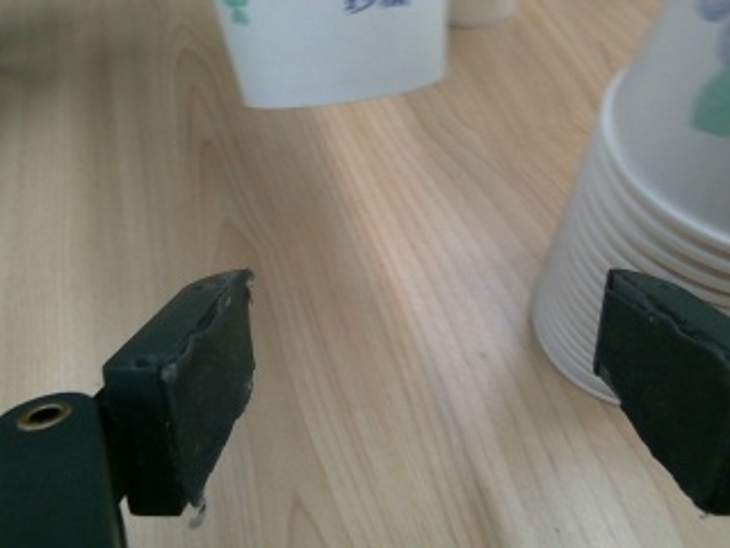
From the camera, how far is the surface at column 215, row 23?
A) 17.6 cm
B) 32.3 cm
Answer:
B) 32.3 cm
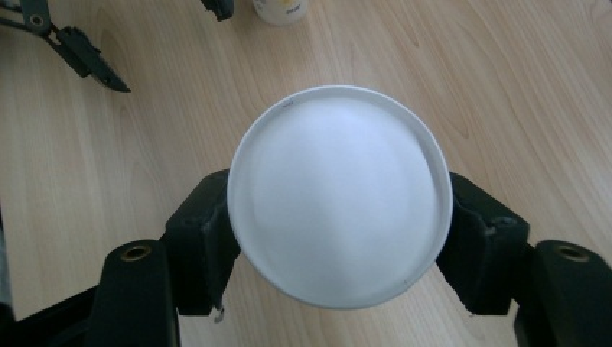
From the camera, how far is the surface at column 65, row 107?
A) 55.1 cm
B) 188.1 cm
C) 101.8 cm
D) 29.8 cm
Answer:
D) 29.8 cm
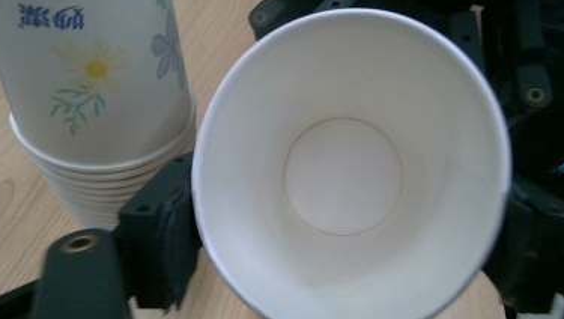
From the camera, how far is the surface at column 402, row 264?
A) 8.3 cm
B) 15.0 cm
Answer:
A) 8.3 cm
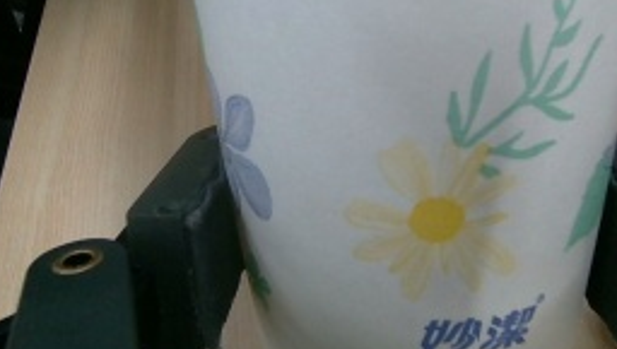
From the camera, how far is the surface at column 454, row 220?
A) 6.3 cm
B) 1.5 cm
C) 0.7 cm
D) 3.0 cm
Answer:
A) 6.3 cm
